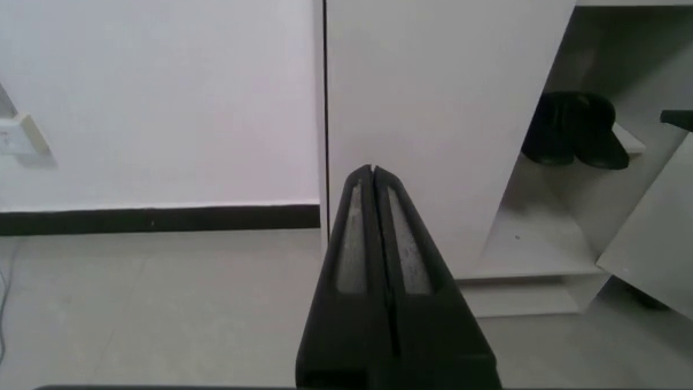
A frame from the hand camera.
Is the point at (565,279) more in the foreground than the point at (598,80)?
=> Nope
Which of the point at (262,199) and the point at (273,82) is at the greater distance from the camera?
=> The point at (262,199)
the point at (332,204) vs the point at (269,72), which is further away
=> The point at (269,72)
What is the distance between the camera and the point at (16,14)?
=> 21.3 inches
